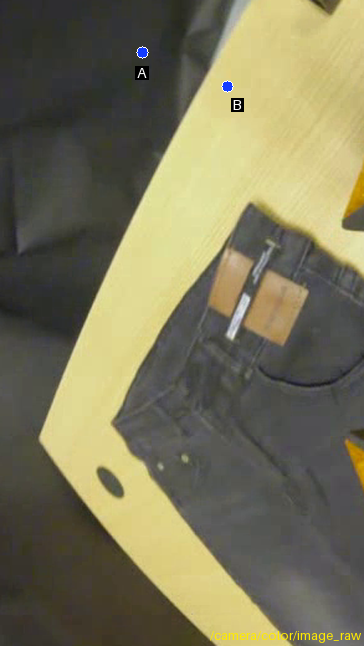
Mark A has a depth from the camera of 0.651 metres.
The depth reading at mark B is 0.218 metres.
